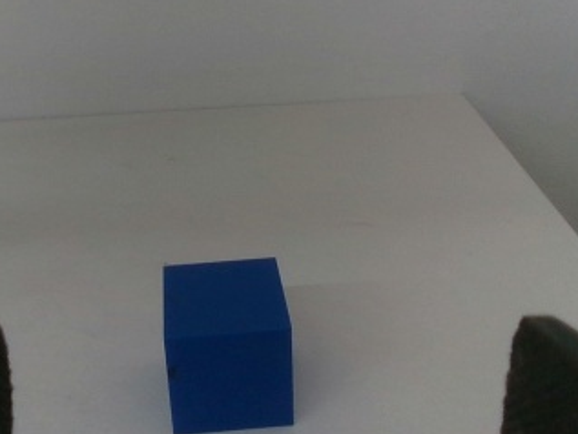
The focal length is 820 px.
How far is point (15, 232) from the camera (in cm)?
49.7
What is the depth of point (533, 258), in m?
0.440
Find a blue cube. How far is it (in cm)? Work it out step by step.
Position in the image: (227, 316)
Edge pixels: (222, 263), (235, 429)
Apparent span = √((235 − 222)² + (429 − 263)²) = 167 px
Actual span ≈ 6.7 cm
Distance from the camera = focal length × actual span / apparent span = 820 × 6.7 / 167 = 32.9 cm
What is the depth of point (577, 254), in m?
0.440
